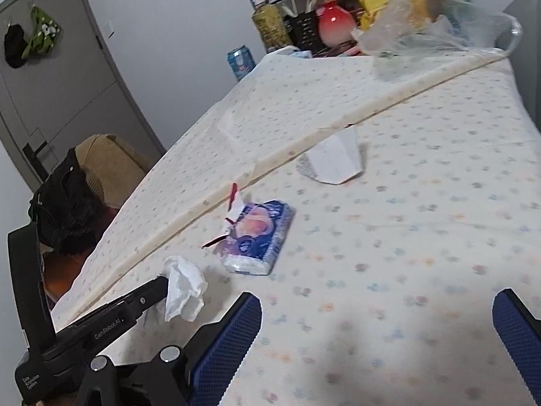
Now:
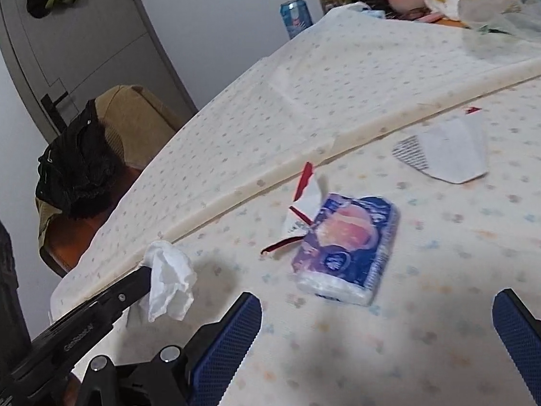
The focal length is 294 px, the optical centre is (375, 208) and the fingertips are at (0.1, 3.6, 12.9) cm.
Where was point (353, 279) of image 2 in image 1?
[255, 255]
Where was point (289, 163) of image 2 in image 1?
[224, 186]
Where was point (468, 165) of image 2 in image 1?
[344, 168]
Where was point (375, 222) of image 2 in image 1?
[271, 216]
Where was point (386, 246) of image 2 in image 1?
[280, 233]
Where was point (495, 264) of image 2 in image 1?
[359, 237]
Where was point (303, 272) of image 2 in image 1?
[227, 256]
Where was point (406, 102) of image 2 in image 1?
[312, 129]
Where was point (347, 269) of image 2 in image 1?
[252, 249]
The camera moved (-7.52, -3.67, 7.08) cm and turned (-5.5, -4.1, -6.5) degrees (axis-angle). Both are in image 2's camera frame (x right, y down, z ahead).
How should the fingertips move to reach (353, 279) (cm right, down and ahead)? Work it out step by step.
Same point in image 1: (255, 255)
Lens distortion: too large to triangulate
Depth by eye ≈ 17.5 cm
Right of the camera = (x − centre x) × depth / focal length = (353 − 375) × 17.5 / 294 = -1.3 cm
Down from the camera = (y − centre y) × depth / focal length = (279 − 208) × 17.5 / 294 = 4.2 cm
Offset = (right, down, depth) − fingertips = (-1.3, 4.2, 17.5) − (0.1, 3.6, 12.9) = (-1.4, 0.6, 4.6) cm
Would the fingertips close on that exact spot? no
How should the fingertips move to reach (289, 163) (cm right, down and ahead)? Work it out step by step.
Same point in image 1: (224, 186)
Lens distortion: too large to triangulate
Depth by eye ≈ 26.2 cm
Right of the camera ≈ -8.0 cm
Down from the camera ≈ -4.2 cm
Offset = (right, down, depth) − fingertips = (-8.0, -4.2, 26.2) − (0.1, 3.6, 12.9) = (-8.1, -7.8, 13.3) cm
Would the fingertips close on that exact spot? no
